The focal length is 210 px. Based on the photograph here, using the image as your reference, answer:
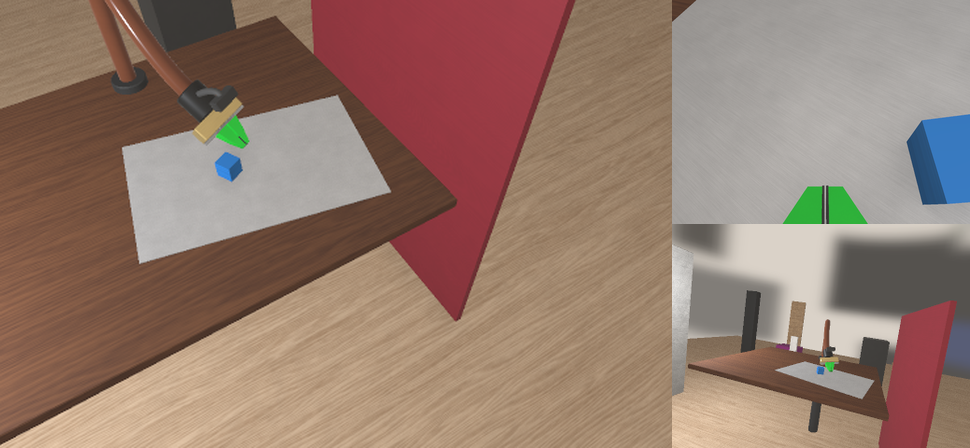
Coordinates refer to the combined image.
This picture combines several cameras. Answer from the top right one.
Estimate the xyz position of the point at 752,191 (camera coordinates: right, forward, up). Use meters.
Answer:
(-0.049, 0.147, -0.056)

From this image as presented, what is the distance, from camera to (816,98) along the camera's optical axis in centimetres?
16.9

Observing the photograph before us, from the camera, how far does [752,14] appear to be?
0.23 meters

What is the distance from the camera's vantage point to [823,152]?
0.491 ft

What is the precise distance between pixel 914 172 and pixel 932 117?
43mm

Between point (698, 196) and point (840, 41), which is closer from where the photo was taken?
point (698, 196)

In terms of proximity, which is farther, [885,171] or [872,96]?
[872,96]

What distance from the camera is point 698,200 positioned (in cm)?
15.1

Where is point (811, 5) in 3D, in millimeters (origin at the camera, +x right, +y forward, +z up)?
(-11, 217, 112)

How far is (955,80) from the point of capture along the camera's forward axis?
155mm

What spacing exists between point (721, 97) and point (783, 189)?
10.1 cm

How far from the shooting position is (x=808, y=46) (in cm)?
19.4

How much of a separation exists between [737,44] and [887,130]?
168 mm

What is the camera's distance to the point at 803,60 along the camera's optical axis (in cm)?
18.8

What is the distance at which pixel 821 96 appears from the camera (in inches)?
6.66

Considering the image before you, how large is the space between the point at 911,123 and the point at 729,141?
0.14 meters

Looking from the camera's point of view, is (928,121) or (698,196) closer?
(928,121)
